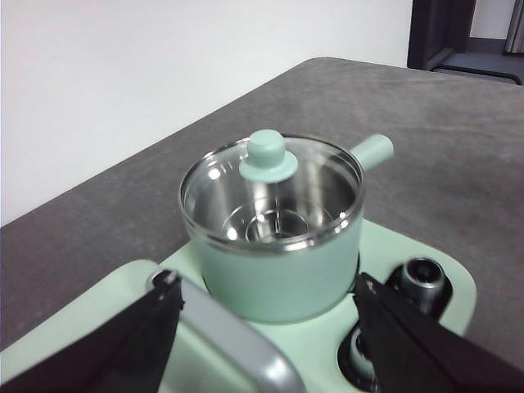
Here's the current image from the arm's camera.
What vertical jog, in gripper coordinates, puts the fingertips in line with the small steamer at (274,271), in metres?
The up/down offset of the small steamer at (274,271) from the tool axis, in the gripper frame, is 0.075 m down.
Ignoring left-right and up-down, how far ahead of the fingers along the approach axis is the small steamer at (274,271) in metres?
Along the gripper's pointing direction, the small steamer at (274,271) lies ahead of the fingertips by 0.130 m.
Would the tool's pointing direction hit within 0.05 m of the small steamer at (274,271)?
no
